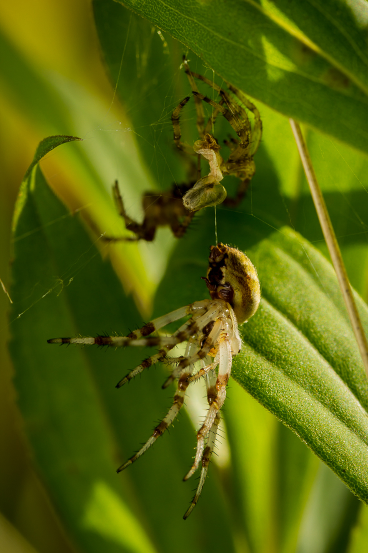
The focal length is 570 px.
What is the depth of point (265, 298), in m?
0.051
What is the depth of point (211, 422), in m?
0.053
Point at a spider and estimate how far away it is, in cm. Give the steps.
Pixel: (199, 348)
Endpoints: (184, 518), (233, 249)
Span in the image = √((233 − 184)² + (518 − 249)²) = 273 px
Actual span ≈ 2.5 cm
Distance from the camera = focal length × actual span / span in the image = 570 × 2.5 / 273 = 5.2 cm
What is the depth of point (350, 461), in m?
0.044
